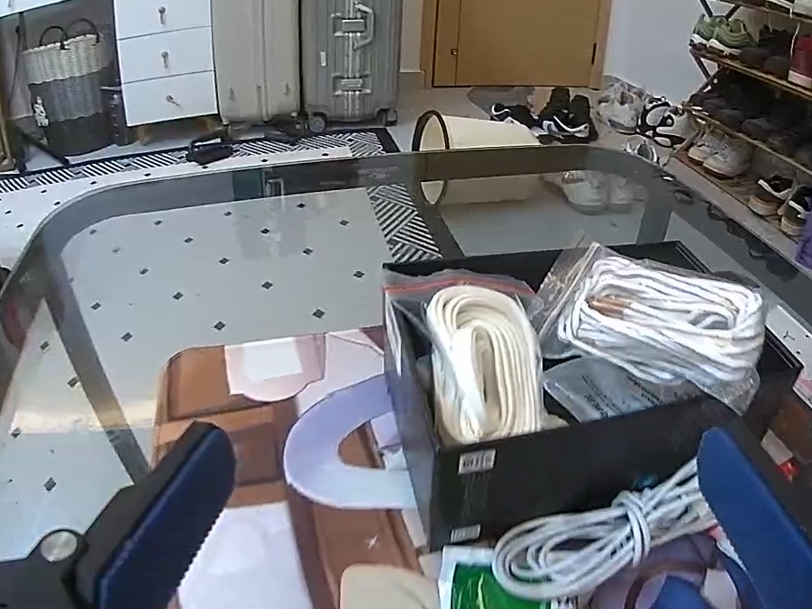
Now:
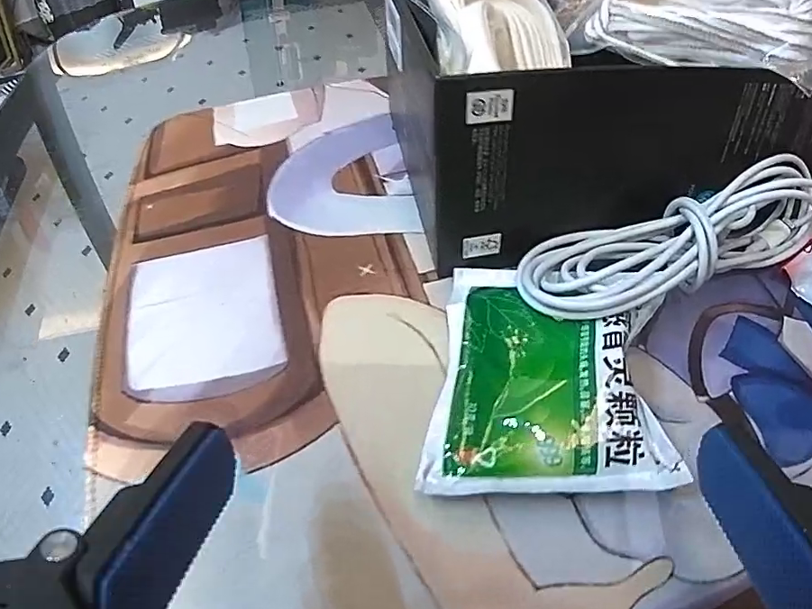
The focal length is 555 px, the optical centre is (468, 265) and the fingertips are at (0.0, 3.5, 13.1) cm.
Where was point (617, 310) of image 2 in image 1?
[568, 594]
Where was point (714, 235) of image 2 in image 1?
[648, 533]
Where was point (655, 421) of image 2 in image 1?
out of view
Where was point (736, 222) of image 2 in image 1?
[667, 519]
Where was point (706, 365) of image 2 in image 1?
out of view
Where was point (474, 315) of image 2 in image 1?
[459, 592]
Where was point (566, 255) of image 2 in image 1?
[531, 542]
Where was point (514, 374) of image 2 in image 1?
out of view
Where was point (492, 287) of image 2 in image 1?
[473, 565]
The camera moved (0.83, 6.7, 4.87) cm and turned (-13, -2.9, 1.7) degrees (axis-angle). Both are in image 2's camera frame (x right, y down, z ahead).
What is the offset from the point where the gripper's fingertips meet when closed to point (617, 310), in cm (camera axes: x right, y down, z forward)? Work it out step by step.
Match in image 1: (568, 594)
Lens distortion: too large to triangulate
Depth by eye ~ 15.2 cm
Right of the camera = (x - centre x) * depth / focal length = (617 - 468) * 15.2 / 555 = 4.1 cm
Down from the camera = (y - centre y) * depth / focal length = (310 - 265) * 15.2 / 555 = 1.2 cm
From the fingertips = (right, down, depth) - fingertips = (4.1, 1.2, 15.2) - (0.0, 3.5, 13.1) = (4.1, -2.3, 2.1) cm
Would the fingertips close on that exact spot? no
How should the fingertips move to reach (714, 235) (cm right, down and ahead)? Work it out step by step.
Match in image 1: (648, 533)
Lens distortion: too large to triangulate
Depth by eye ~ 15.9 cm
Right of the camera ~ 7.6 cm
Down from the camera ~ -0.9 cm
From the fingertips = (right, down, depth) - fingertips = (7.6, -0.9, 15.9) - (0.0, 3.5, 13.1) = (7.6, -4.4, 2.8) cm
Would the fingertips close on that exact spot? no
